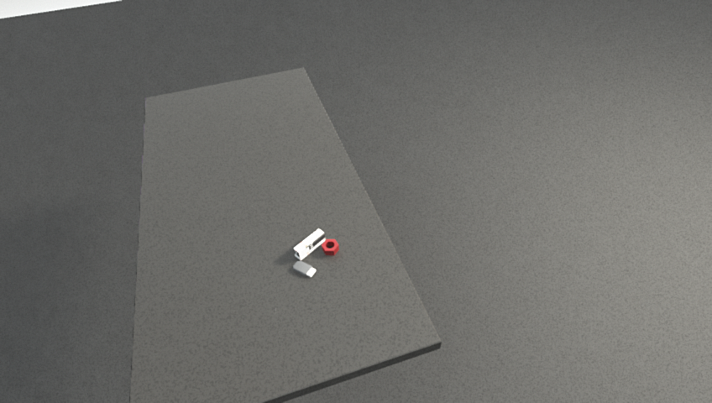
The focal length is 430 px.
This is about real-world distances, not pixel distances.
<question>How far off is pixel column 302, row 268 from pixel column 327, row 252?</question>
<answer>0.063 m.</answer>
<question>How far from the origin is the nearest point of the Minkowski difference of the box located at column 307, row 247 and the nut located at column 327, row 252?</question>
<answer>0.010 m.</answer>
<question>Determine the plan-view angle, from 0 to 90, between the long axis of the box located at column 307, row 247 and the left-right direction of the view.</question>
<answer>47 degrees.</answer>
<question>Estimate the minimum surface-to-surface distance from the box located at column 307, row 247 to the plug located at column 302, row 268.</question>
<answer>0.006 m.</answer>
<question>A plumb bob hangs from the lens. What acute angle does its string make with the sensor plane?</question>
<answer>45 degrees.</answer>
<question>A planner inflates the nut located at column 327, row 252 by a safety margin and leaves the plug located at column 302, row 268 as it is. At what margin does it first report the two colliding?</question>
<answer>0.043 m.</answer>
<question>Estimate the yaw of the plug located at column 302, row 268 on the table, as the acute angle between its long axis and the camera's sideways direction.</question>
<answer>31 degrees.</answer>
